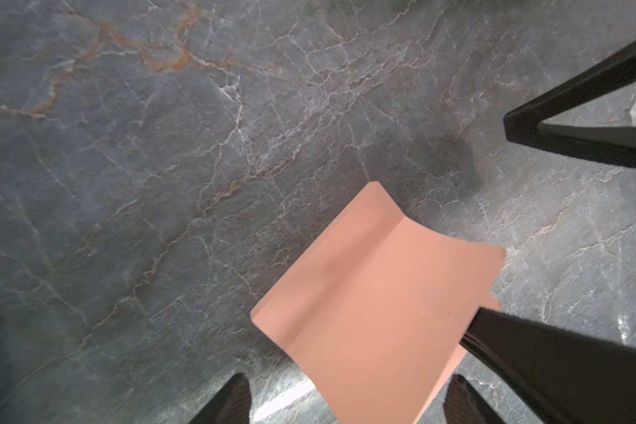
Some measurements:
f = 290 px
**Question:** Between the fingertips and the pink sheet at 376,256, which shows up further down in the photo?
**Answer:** the fingertips

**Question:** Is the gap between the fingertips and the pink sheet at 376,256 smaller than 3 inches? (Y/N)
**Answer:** Y

